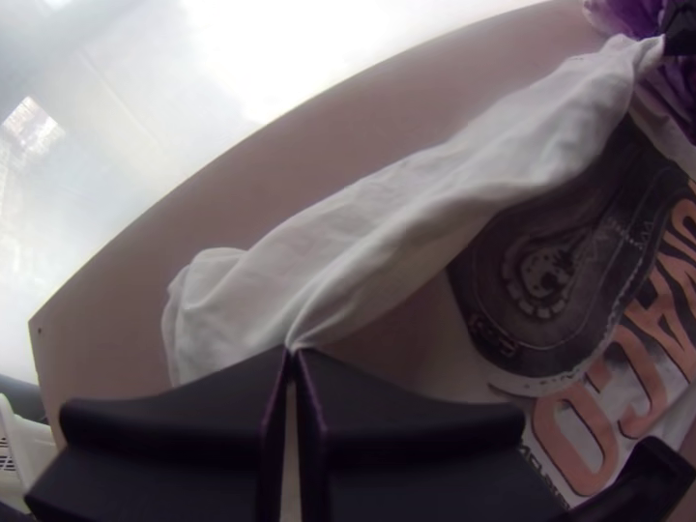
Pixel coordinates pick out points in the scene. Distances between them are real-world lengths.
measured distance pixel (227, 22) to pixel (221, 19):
0.009 meters
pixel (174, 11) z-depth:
0.264 meters
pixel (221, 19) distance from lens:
0.308 meters
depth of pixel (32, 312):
0.373 meters
